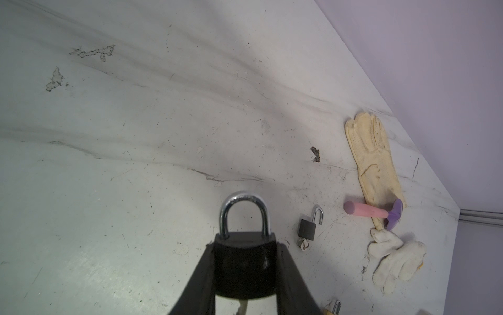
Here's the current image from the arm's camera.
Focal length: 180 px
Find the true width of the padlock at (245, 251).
about 3.1 cm

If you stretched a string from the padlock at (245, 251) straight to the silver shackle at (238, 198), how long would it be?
about 2.3 cm

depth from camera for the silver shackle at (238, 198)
about 8.9 cm

